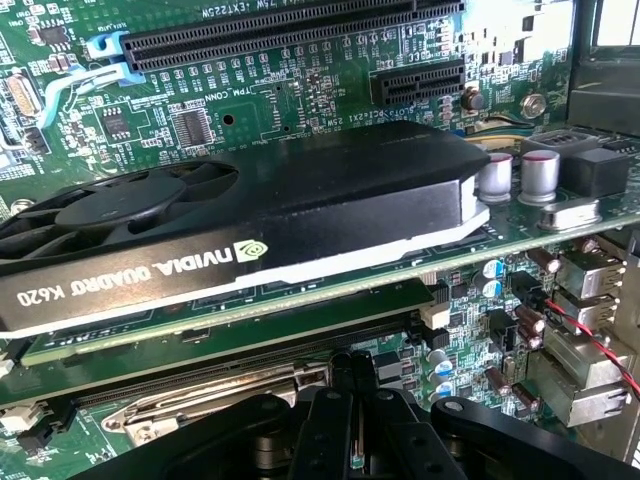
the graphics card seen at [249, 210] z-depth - 0.06m
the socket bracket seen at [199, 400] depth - 0.16m
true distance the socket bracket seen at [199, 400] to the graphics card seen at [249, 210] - 0.12m
